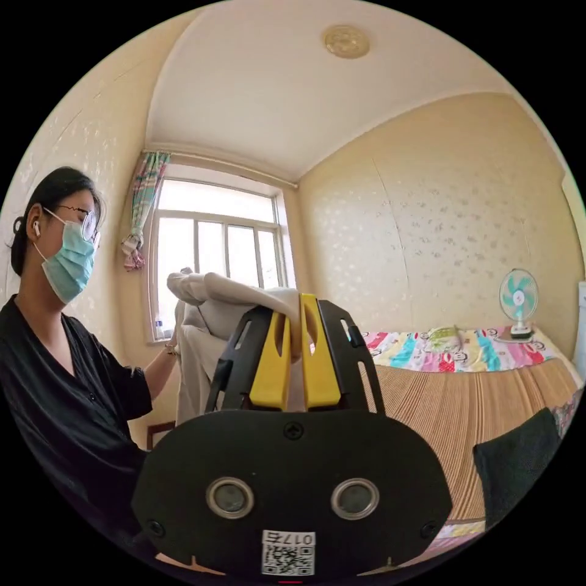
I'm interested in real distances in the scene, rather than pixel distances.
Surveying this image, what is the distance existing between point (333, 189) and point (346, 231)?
71.9cm

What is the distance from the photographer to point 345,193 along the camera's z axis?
2087mm

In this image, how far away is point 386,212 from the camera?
5.605 ft

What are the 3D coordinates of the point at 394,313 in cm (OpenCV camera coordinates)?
(117.2, 15.9, 180.1)

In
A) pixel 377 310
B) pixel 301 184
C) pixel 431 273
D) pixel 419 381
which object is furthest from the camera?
pixel 301 184

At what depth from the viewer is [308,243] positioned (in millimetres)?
2751

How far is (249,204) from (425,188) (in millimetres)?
2538

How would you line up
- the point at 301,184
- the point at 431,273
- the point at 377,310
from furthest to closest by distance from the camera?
the point at 301,184
the point at 377,310
the point at 431,273

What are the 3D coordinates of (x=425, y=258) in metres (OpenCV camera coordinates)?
(1.383, -0.432, 1.453)

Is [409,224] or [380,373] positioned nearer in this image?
[380,373]

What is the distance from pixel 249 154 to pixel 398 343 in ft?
10.728

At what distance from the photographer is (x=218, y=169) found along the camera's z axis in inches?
77.29

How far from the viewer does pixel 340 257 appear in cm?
231.1

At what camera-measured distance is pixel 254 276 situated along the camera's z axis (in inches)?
97.81

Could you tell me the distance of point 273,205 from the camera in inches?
111.33

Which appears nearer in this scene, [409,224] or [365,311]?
[409,224]

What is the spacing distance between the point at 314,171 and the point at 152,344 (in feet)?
11.265

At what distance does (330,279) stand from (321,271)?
0.728 ft

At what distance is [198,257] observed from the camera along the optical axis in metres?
1.987

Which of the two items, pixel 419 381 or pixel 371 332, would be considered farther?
pixel 371 332

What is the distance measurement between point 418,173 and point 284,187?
2.162 m

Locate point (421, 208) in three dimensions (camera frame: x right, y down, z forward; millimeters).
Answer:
(1372, -978, 1382)

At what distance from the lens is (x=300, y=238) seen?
2.758 metres
